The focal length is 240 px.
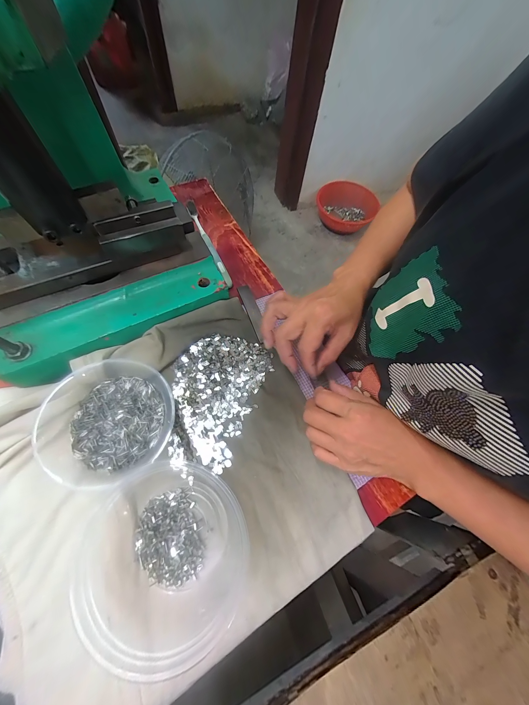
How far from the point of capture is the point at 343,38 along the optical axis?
873 mm

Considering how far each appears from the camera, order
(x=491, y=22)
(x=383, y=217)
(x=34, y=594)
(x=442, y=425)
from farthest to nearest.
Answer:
(x=491, y=22), (x=383, y=217), (x=34, y=594), (x=442, y=425)

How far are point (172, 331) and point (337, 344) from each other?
20.0cm

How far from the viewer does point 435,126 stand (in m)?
1.46

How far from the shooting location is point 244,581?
0.22 metres

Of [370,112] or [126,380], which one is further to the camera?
[370,112]

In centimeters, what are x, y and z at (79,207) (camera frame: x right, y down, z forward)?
(-18.0, -14.1, 22.9)

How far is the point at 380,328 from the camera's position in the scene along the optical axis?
24.9cm

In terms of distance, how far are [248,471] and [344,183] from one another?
6.049 ft

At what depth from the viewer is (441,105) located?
1367mm

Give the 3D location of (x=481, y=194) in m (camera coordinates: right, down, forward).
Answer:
(0.158, -0.115, 0.177)

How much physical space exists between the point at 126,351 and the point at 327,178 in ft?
5.44

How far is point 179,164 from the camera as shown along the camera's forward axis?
0.86m

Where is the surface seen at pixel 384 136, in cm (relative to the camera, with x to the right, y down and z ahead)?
(69.9, -125.7, 140.2)

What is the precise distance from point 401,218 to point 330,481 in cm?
32.9

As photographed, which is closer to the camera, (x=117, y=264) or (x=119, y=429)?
(x=119, y=429)

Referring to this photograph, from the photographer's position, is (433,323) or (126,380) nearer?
(433,323)

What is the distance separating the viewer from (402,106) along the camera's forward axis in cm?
128.7

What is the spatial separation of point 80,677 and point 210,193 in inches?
24.79

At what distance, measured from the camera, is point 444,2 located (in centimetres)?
96.5

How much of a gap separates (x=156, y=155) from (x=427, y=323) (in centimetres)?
248.6

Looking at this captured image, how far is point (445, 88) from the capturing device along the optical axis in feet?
4.24

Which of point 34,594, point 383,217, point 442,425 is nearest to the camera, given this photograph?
point 442,425
